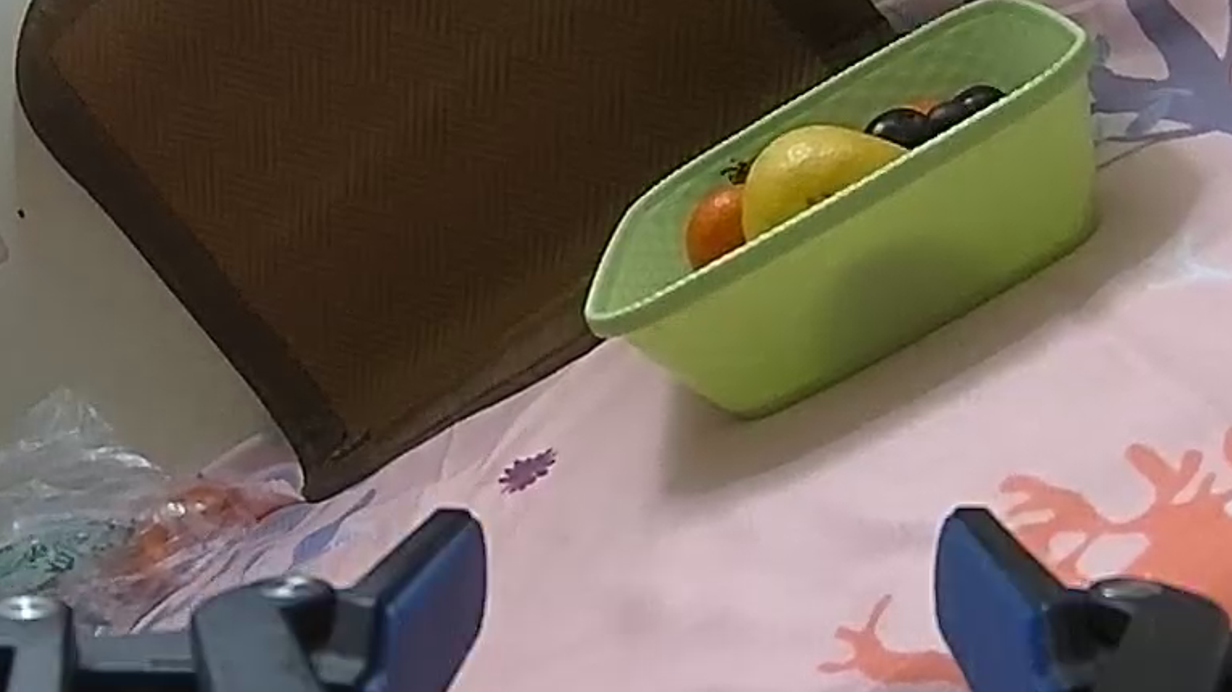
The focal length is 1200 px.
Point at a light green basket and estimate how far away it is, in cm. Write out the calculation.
Pixel: (952, 224)
Opposite edges: (635, 345), (1086, 86)
Size in the image = √((1086 − 635)² + (345 − 86)²) = 520 px
Real size ≈ 15.2 cm
Depth = focal length × real size / size in the image = 1200 × 15.2 / 520 = 35.1 cm
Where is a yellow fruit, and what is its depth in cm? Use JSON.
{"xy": [799, 166], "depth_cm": 35.4}
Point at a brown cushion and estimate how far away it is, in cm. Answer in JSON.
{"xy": [371, 63], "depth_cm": 59.1}
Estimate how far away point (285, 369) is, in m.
0.643
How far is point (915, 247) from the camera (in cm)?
33.8
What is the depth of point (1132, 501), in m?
0.231
